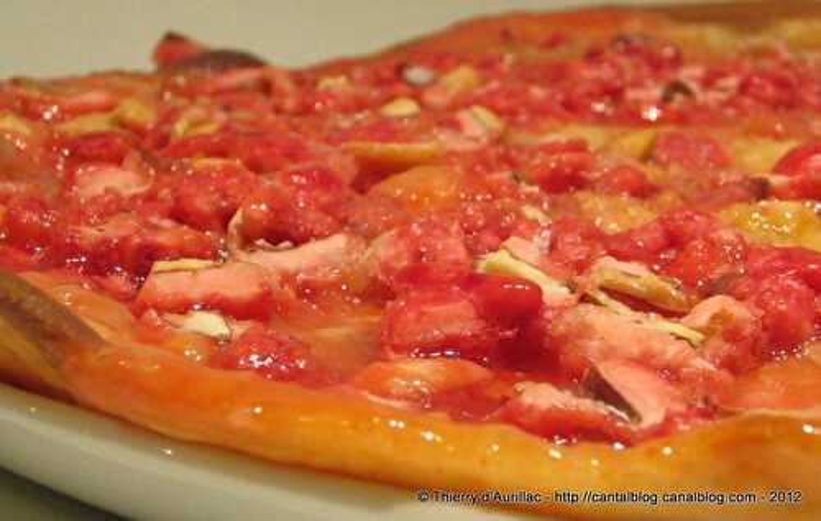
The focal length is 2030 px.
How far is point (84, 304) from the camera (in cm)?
34.3
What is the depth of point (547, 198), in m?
0.405
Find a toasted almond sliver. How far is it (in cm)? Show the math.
Location: (521, 270)
Endpoints: (480, 258), (570, 291)
Size in the image = √((570 - 480)² + (291 - 258)²) = 96 px
Actual size ≈ 1.7 cm
Distance = focal length × actual size / size in the image = 2030 × 1.7 / 96 = 35.9 cm
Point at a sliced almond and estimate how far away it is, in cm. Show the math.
Location: (183, 265)
Endpoints: (151, 267), (217, 263)
Size in the image = √((217 - 151)² + (267 - 263)²) = 66 px
Actual size ≈ 1.2 cm
Distance = focal length × actual size / size in the image = 2030 × 1.2 / 66 = 36.9 cm
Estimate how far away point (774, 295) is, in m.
0.337
